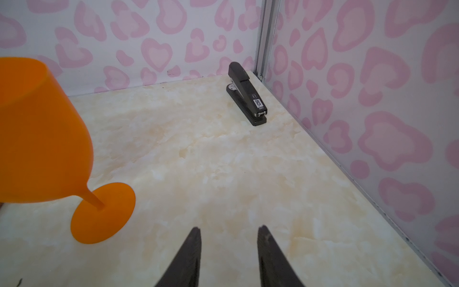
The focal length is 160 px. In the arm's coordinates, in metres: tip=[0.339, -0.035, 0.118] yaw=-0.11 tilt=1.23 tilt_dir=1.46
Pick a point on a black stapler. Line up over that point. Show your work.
Black stapler: at (241, 90)
Going straight down, the gripper lands at: (226, 269)
Gap right in the image: about 0.032 m
Gap up in the image: about 0.286 m
Image right, in the arm's axes = (cos(yaw), sin(yaw)) = (cos(-0.11), sin(-0.11)) = (0.994, -0.110)
Image up, in the arm's axes = (-sin(yaw), cos(yaw)) = (0.110, 0.994)
Move = gap right * image right + gap up * image up = 0.032 * (0.994, -0.110) + 0.286 * (0.110, 0.994) = (0.063, 0.281) m
Target = tip + move = (0.339, -0.035) + (0.063, 0.281) = (0.402, 0.246) m
Length of the move = sqrt(0.063^2 + 0.281^2) = 0.288 m
Lined up before moving (within 0.02 m)? 0.288 >= 0.02, so no
